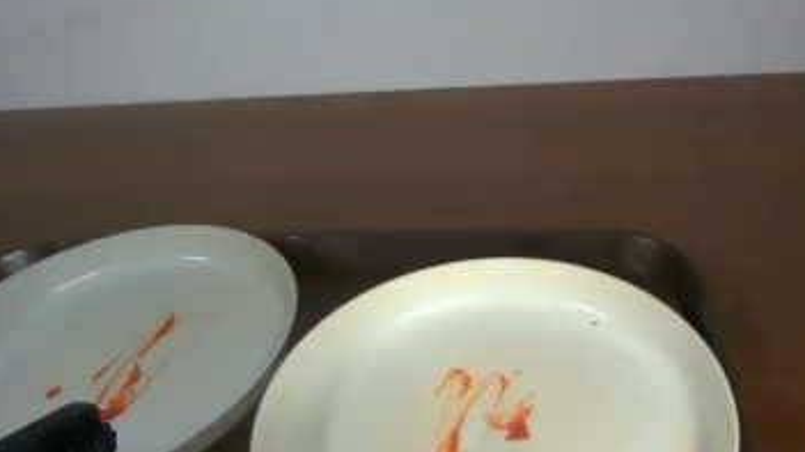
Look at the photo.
**For a robot that picked up the plate at (496, 446), which way would it carry it to reach the brown tray at (342, 265), left or right in the frame?**
left

**In the camera frame, which vertical direction should the end effector take to move toward the plate at (496, 446): up or down?**
down

**Assess: does a 300 mm forward motion of the gripper leave the fingertips short of the plate at (496, 446)? Answer yes or no.**
no

**The plate at (496, 446) remains still. In the picture, must the brown tray at (342, 265) travel down or up to get to it?**
down

